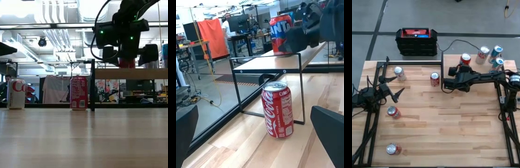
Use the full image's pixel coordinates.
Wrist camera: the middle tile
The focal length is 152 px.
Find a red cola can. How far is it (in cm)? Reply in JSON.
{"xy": [278, 115], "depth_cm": 32.1}
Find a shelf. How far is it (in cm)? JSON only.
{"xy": [284, 62], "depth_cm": 39.5}
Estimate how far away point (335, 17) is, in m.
0.273
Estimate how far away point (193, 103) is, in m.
2.949
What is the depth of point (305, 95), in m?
0.516
